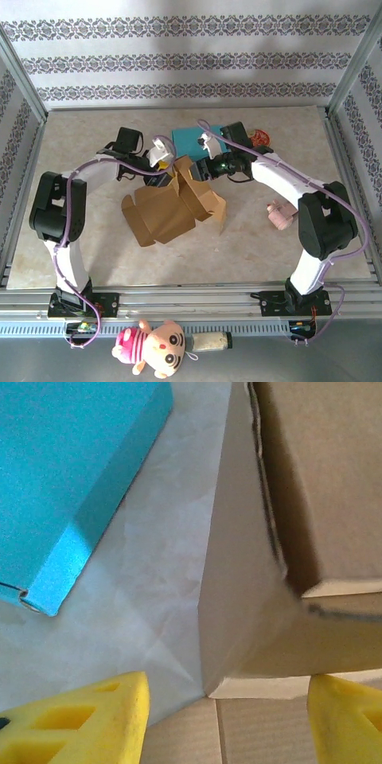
- What is the forward (approach-axis) distance from the jaw tips to the blue box at (x=57, y=477)? No need to be exact.
- about 119 mm
- Is the blue box at (x=57, y=477) left or right of the robot hand?
- left
- I'd like to know the vertical offset, gripper frame, from my fingers' line to the blue box at (x=57, y=477). No need to be exact.
- up: 44 mm
